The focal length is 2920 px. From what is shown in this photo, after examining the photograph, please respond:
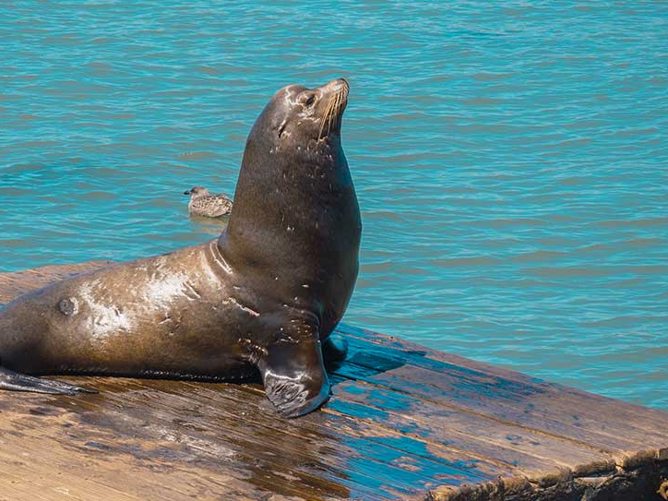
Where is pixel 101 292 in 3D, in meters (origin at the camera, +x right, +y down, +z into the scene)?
(-0.88, 0.16, 11.11)

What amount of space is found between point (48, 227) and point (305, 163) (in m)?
11.6

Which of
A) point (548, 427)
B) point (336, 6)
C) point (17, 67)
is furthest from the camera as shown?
point (336, 6)

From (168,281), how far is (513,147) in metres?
16.9

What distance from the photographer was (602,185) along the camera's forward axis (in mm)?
25073

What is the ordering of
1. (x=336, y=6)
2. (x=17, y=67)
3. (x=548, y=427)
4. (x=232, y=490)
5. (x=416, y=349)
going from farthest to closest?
(x=336, y=6) → (x=17, y=67) → (x=416, y=349) → (x=548, y=427) → (x=232, y=490)

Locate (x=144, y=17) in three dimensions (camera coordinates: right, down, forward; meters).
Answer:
(-2.59, -3.18, 39.85)

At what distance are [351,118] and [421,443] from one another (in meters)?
19.7

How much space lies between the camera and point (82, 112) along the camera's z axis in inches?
1190

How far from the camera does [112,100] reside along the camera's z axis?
31352mm

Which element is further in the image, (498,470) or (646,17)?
(646,17)

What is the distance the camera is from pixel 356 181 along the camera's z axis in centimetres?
2516

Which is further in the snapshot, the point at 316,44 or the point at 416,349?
the point at 316,44

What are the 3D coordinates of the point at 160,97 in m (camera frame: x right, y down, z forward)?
(-1.87, -1.65, 31.41)

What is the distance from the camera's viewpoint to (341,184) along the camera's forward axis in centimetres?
1086

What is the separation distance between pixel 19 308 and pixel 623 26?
28.2 m

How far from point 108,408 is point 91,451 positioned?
36.2 inches

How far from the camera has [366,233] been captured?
2227 cm

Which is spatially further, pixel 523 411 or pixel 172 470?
pixel 523 411

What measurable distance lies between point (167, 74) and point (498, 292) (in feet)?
47.2

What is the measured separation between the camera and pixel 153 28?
3851 centimetres

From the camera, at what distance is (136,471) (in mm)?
9002

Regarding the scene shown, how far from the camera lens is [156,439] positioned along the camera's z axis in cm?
964
